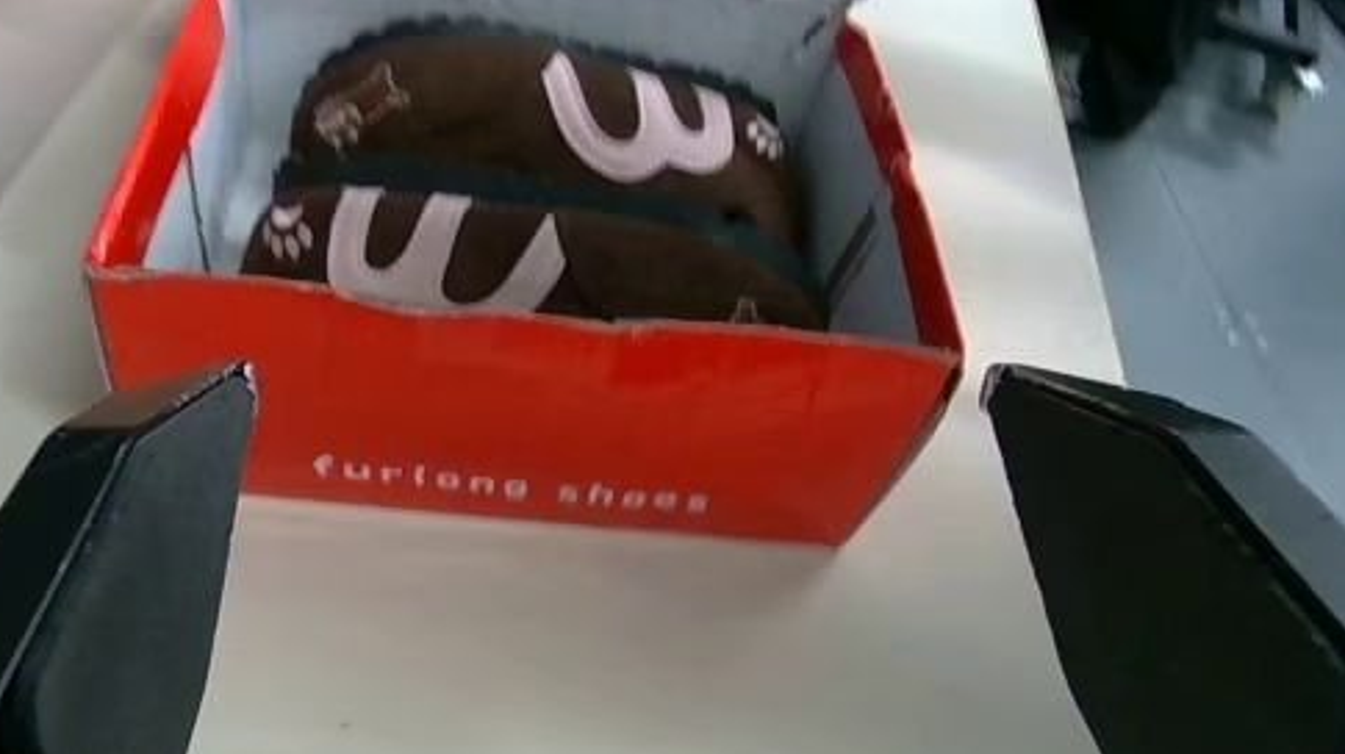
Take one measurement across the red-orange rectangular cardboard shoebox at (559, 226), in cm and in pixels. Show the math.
Physical span: about 20.5 cm
Edge pixels: (106, 206), (937, 244)
Span in pixels = sqrt((937 - 106)^2 + (244 - 206)^2) = 832 px
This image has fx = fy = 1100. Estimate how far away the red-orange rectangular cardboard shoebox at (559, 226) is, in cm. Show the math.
Distance = focal length * physical span / span in pixels = 1100 * 20.5 / 832 = 27.1 cm
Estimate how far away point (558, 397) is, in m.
0.254
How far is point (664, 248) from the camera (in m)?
0.283
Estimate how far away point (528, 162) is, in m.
0.326
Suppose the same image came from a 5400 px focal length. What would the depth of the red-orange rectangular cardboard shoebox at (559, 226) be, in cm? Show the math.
Distance = focal length * physical span / span in pixels = 5400 * 20.5 / 832 = 133.1 cm
